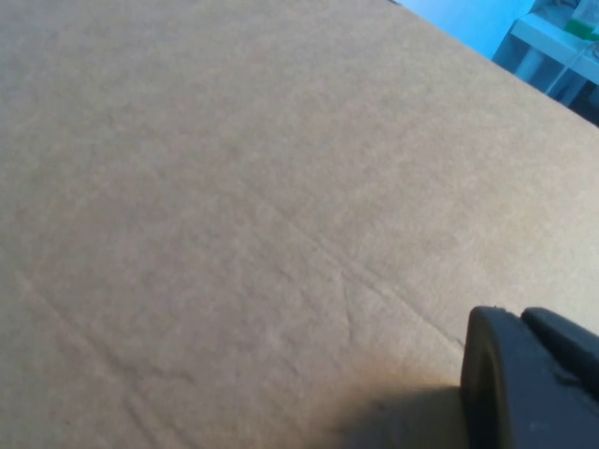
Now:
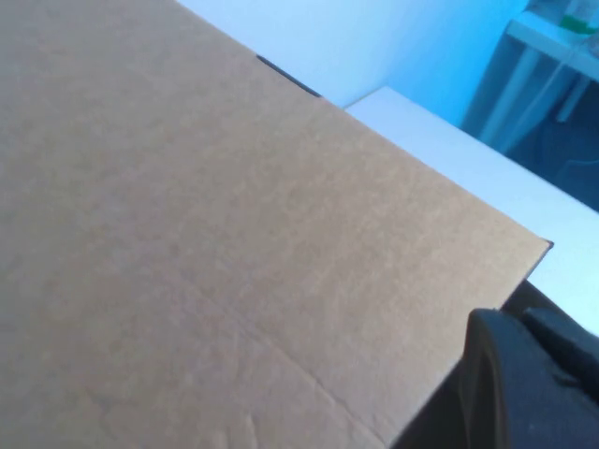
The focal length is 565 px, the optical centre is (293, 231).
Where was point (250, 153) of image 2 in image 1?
[324, 51]
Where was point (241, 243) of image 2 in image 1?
[327, 156]
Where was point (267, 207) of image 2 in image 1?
[356, 114]
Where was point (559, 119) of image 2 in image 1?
hidden
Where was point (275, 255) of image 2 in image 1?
[376, 174]
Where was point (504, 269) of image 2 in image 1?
out of view
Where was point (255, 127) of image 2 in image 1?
[328, 23]
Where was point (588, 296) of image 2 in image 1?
out of view
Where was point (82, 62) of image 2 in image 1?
out of view
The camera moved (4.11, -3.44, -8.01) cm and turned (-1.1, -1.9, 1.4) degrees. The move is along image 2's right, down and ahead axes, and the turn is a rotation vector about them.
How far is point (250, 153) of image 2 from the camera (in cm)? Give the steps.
In image 1: (324, 51)
Lens distortion: small
With the camera's turn undone = (324, 51) rotated by (1.1, 1.9, -1.4) degrees = (339, 38)
Parallax in y = 38 - 153 = -115 px
Pixels from centre = 38 - 231 = -193 px
Depth = (focal length * move down - pixels from centre * move ahead) / parallax = (565 * (-3.44) - (-193) * (-8.01)) / (-115) = (-1943.6 - 1545.93) / (-115) = -3489.53 / (-115) = 30.3 cm
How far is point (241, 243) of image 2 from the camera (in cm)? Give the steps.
In image 1: (327, 156)
Lens distortion: small
With the camera's turn undone = (327, 156) rotated by (1.1, 1.9, -1.4) degrees = (344, 144)
Parallax in x = 344 - 241 = 103 px
Pixels from centre = 344 - 293 = 51 px
Depth = (focal length * move right - pixels from centre * move ahead) / parallax = (565 * 4.11 - 51 * (-8.01)) / 103 = (2322.15 - (-408.51)) / 103 = 2730.66 / 103 = 26.5 cm
